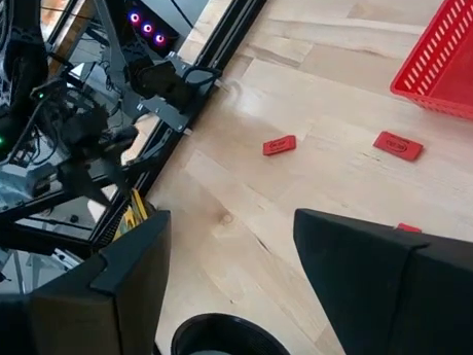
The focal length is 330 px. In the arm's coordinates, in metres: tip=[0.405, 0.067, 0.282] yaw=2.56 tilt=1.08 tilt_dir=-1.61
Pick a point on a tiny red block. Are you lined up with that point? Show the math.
Tiny red block: at (390, 143)
Going straight down, the gripper lands at: (446, 302)
Gap right in the image ≈ -0.004 m
Gap up in the image ≈ 0.168 m
Image right, in the arm's axes = (cos(yaw), sin(yaw)) = (cos(2.56), sin(2.56)) = (-0.836, 0.549)
Image up, in the arm's axes = (-sin(yaw), cos(yaw)) = (-0.549, -0.836)
Move = gap right × image right + gap up × image up = -0.004 × (-0.836, 0.549) + 0.168 × (-0.549, -0.836) = (-0.089, -0.143) m
Goal = tip + move = (0.405, 0.067) + (-0.089, -0.143) = (0.316, -0.076) m
Distance to move = √((-0.089)² + (-0.143)²) = 0.168 m
Lined up (within 0.02 m)? 0.168 ≥ 0.02, so no
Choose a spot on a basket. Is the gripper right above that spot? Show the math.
Basket: at (466, 76)
Going straight down, the gripper lands at: (446, 302)
Gap right in the image ≈ 0.082 m
Gap up in the image ≈ 0.213 m
Image right, in the arm's axes = (cos(yaw), sin(yaw)) = (cos(2.56), sin(2.56)) = (-0.836, 0.549)
Image up, in the arm's axes = (-sin(yaw), cos(yaw)) = (-0.549, -0.836)
Move = gap right × image right + gap up × image up = 0.082 × (-0.836, 0.549) + 0.213 × (-0.549, -0.836) = (-0.185, -0.133) m
Goal = tip + move = (0.405, 0.067) + (-0.185, -0.133) = (0.220, -0.066) m
Distance to move = √((-0.185)² + (-0.133)²) = 0.228 m
Lined up (within 0.02 m)? 0.228 ≥ 0.02, so no
